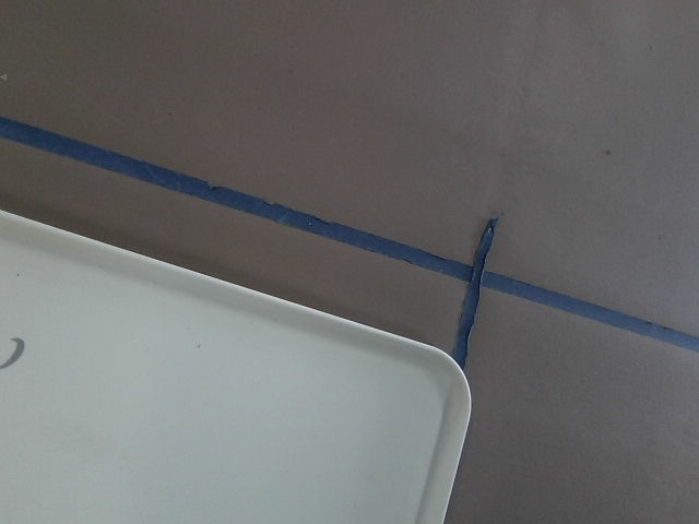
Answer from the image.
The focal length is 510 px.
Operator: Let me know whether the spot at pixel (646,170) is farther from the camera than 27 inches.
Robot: No.
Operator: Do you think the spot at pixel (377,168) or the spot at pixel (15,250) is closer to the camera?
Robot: The spot at pixel (15,250).
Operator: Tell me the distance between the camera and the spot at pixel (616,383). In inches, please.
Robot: 13.3 inches.
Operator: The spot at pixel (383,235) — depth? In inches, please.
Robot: 11.8 inches.
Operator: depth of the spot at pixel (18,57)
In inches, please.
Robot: 9.9 inches.
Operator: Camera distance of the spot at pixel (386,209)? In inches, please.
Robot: 11.8 inches.
